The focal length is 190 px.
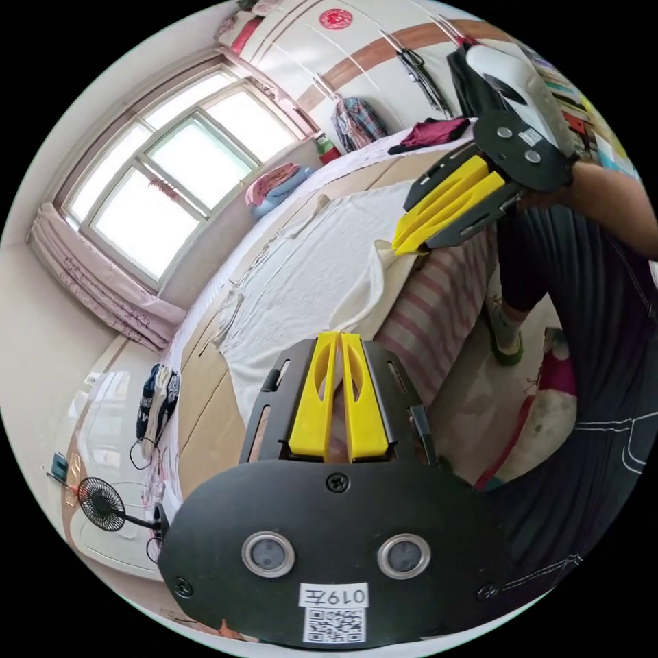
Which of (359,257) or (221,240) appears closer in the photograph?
(359,257)

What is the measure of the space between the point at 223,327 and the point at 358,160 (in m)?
1.55

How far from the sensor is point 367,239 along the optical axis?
42.5cm

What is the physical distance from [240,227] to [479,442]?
136.32 inches

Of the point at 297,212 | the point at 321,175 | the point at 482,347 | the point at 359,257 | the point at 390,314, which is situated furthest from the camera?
the point at 321,175

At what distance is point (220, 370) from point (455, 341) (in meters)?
0.71

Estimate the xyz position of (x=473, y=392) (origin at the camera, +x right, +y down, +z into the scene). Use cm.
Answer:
(71.2, 29.0, 78.9)

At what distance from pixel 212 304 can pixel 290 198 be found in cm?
147.5

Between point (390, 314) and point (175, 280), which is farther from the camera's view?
point (175, 280)

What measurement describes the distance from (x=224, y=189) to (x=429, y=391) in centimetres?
370.5

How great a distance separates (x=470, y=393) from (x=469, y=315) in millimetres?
594

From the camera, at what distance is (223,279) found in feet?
5.36

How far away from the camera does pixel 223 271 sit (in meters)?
1.94

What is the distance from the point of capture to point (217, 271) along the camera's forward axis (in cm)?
232.0

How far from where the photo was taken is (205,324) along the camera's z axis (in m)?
1.08

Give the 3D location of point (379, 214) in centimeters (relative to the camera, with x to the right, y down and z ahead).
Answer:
(12.9, -32.1, 45.1)

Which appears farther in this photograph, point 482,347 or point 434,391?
point 482,347

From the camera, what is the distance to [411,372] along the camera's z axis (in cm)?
32.4

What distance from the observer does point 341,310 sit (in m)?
0.35

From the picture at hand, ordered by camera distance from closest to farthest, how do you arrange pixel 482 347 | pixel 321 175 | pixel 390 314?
pixel 390 314
pixel 482 347
pixel 321 175

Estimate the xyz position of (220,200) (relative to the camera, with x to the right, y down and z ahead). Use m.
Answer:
(-1.768, -2.131, 2.342)

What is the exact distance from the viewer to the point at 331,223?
0.60m

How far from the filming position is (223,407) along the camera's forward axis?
44.8cm
